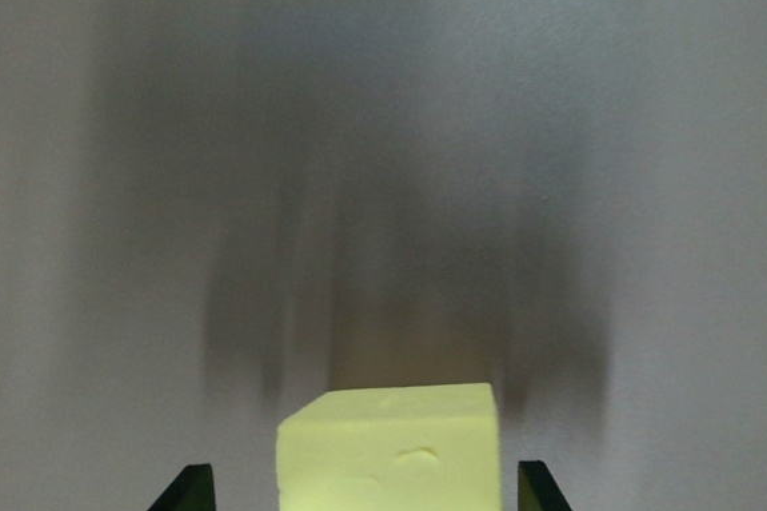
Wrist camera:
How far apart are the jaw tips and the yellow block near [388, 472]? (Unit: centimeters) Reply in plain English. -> Straight-line range from the fingertips to the yellow block near [388, 472]: 2.6 centimeters.
